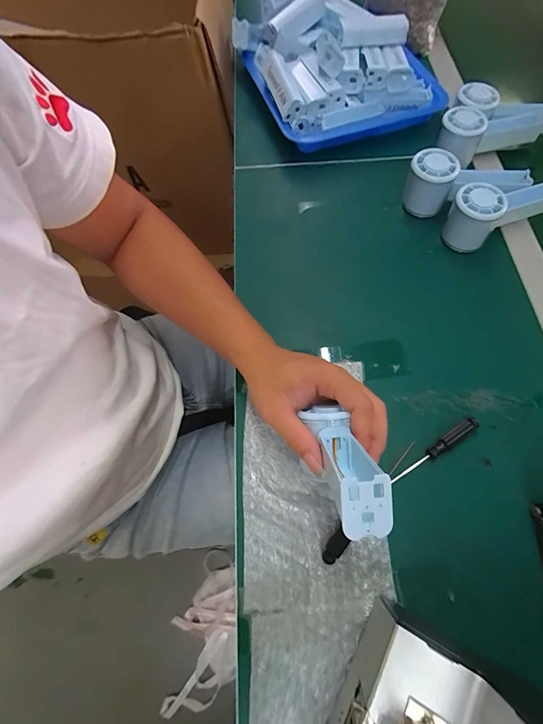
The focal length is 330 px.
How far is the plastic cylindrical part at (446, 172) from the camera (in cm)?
41.1
